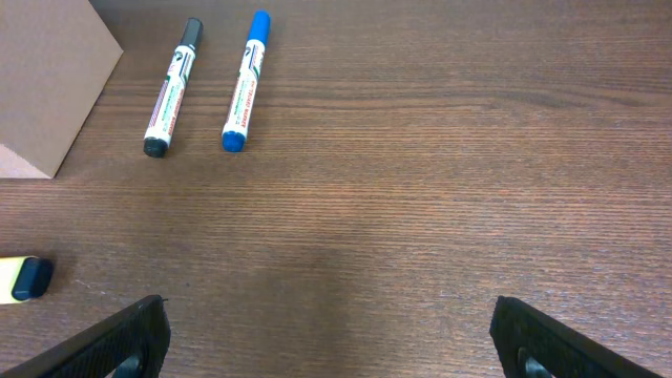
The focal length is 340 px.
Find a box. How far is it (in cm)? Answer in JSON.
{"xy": [61, 50], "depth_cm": 23.4}
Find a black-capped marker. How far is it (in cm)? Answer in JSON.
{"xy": [26, 271], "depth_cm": 18.7}
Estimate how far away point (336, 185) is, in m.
0.214
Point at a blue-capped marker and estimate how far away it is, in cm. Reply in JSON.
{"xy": [234, 132], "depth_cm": 22.3}
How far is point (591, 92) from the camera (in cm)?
23.7
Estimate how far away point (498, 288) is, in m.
0.176
